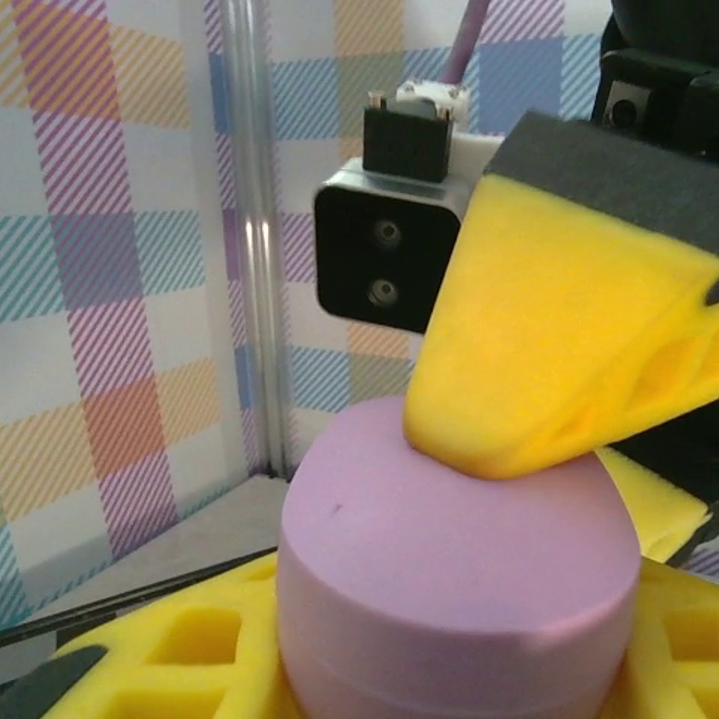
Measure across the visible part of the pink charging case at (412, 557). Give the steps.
True span ≈ 3.6 cm
Opposite edges: (279, 557), (638, 557)
Span in pixels = 638 - 279 = 359 px
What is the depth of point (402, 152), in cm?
15.4
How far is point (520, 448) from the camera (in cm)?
6.7
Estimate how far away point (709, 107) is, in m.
0.11
